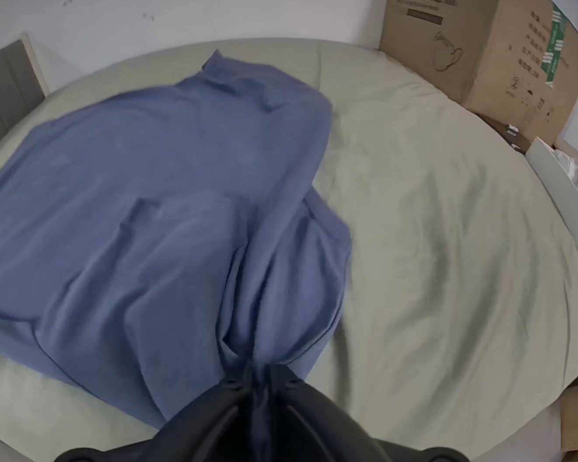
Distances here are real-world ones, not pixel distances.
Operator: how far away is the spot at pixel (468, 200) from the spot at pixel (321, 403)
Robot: 276 millimetres.
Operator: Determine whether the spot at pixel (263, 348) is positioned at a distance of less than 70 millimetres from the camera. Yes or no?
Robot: No.
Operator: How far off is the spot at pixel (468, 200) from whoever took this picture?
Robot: 240 millimetres.
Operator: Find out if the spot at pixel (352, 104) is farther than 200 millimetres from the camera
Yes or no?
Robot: Yes.
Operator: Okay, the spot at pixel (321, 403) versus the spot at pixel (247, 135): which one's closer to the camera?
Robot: The spot at pixel (321, 403).
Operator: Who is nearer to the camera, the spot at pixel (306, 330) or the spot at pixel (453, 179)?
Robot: The spot at pixel (306, 330).
